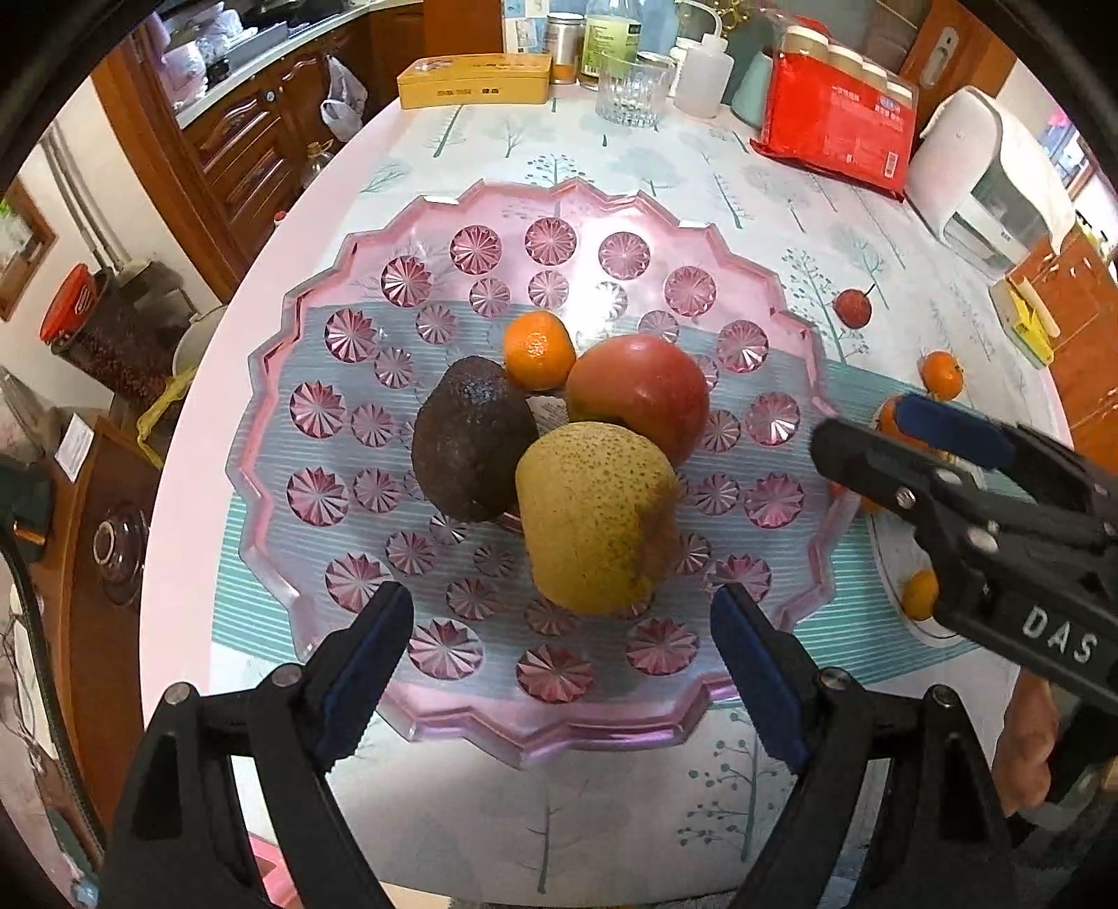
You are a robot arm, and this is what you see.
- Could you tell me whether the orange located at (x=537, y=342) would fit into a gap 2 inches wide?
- yes
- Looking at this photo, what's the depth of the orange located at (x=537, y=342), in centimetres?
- roughly 20.1 centimetres
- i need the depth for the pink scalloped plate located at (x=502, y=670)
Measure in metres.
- roughly 0.147 metres
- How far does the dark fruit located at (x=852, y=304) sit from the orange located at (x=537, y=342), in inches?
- roughly 10.5 inches
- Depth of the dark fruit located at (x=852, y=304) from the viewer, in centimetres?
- roughly 26.6 centimetres
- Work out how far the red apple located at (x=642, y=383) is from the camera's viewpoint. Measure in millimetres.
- roughly 169 millimetres
